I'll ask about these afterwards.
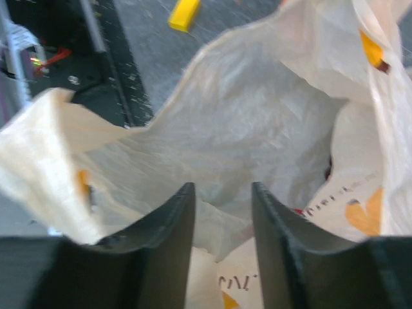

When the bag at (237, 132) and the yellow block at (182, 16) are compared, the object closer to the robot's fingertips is the bag.
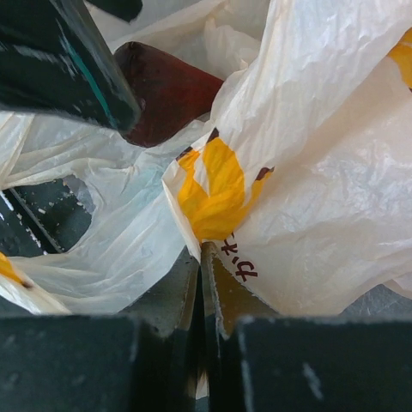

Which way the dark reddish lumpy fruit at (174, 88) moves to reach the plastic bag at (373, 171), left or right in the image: right.
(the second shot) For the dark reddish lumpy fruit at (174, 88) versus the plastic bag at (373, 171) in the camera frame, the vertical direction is up.
